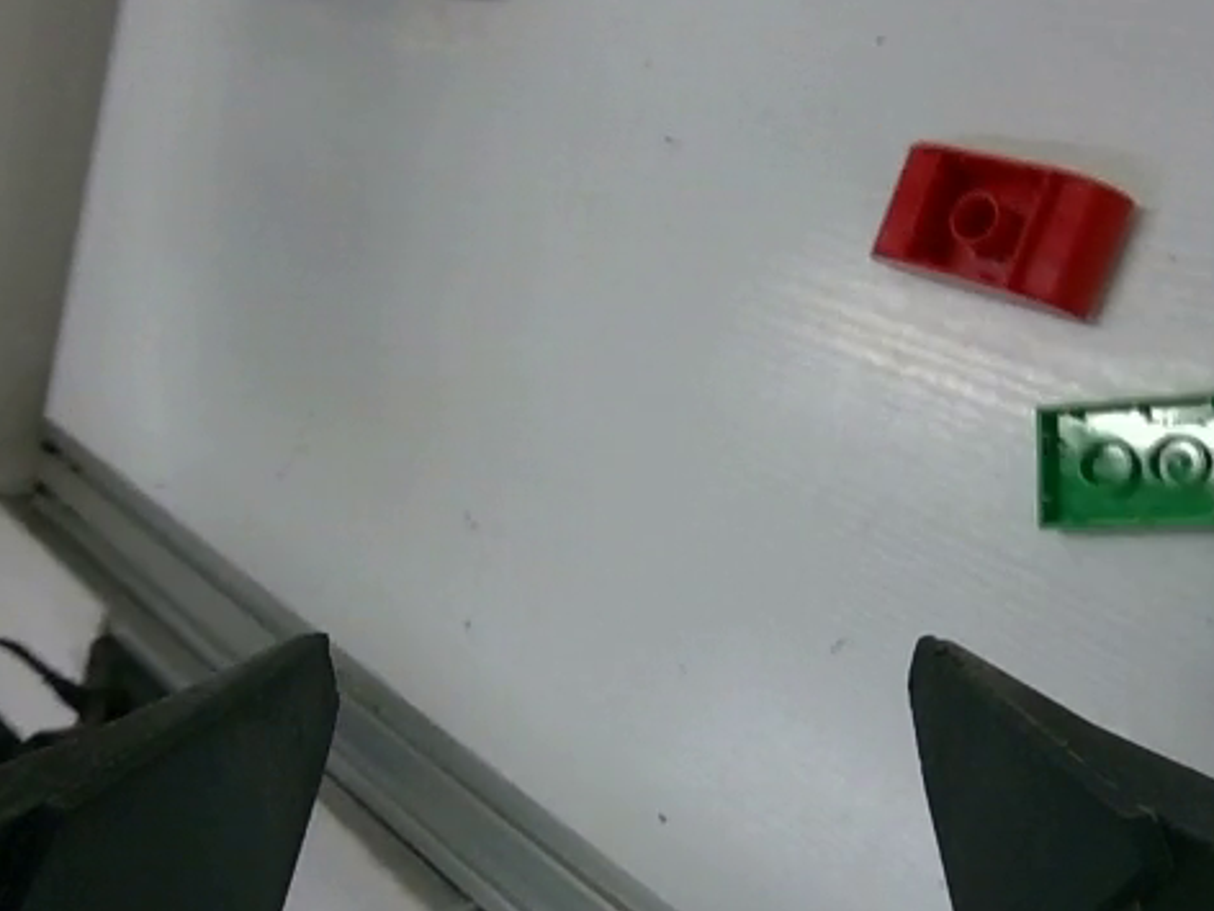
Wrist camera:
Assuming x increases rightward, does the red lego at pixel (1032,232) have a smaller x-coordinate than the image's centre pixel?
no

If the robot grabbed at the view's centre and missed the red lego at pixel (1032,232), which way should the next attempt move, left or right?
right

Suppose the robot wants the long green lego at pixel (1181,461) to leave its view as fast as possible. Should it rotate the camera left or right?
left

